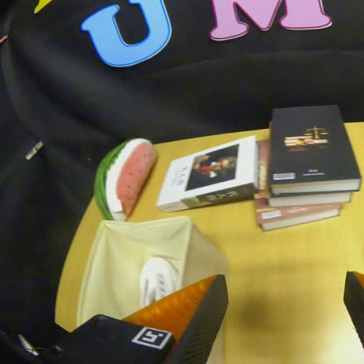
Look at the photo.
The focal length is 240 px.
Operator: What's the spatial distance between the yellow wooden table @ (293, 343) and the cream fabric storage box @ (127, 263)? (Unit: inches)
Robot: 14.2 inches
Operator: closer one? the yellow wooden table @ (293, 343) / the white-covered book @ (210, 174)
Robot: the yellow wooden table
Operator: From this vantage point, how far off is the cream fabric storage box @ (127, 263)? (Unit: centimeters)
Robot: 47.5 centimeters
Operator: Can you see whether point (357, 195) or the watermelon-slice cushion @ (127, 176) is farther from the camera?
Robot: the watermelon-slice cushion @ (127, 176)
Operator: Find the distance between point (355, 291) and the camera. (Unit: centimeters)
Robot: 9.3 centimeters
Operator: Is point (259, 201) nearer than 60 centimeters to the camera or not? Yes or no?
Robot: yes
